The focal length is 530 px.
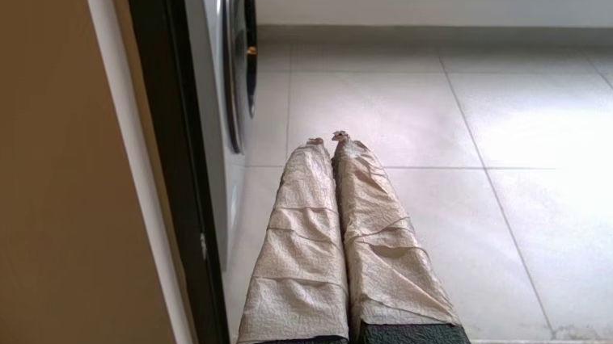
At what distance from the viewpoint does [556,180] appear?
1.57 m

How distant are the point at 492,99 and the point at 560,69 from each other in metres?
0.37

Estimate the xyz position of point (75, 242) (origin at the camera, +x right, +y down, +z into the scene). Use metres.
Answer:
(-0.286, 0.088, 0.631)

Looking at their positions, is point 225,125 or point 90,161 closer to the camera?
point 90,161

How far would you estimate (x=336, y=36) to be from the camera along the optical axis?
7.444ft

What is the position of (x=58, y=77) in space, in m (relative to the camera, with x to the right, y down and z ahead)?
(-0.235, -0.089, 0.487)

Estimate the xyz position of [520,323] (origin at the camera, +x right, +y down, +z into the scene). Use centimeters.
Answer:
(48.4, 34.6, 119.2)

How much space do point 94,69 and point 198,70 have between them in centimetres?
39.9

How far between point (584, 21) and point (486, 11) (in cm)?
42.1

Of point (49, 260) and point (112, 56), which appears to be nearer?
point (112, 56)

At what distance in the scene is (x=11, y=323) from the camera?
2.455 feet

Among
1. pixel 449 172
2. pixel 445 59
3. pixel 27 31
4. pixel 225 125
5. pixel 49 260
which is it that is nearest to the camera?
pixel 27 31

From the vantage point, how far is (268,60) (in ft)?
6.74

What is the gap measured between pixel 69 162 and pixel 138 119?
0.09 meters

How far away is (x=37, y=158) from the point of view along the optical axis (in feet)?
1.80

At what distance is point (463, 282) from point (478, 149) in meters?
0.54

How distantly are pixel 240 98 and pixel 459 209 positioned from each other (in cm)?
68.7

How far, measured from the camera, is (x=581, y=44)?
2.16 meters

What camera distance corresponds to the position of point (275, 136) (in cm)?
171.2

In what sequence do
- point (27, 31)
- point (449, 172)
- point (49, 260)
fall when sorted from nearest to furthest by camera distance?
point (27, 31) < point (49, 260) < point (449, 172)

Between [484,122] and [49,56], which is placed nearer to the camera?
[49,56]

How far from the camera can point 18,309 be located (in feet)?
2.38

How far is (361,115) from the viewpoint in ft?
5.89
